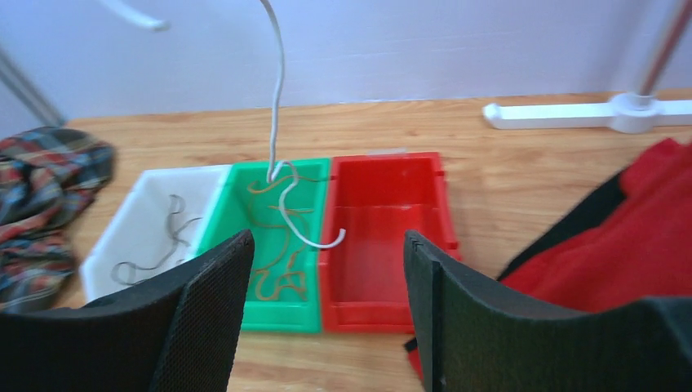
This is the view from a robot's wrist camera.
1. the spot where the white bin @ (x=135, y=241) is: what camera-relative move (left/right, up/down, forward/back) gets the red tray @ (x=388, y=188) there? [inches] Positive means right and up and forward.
(-11.6, -2.4, -0.4)
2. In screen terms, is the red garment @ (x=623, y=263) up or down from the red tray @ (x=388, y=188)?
down
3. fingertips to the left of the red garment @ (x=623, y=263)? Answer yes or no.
Yes
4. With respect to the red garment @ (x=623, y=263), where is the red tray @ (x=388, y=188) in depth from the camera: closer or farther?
farther
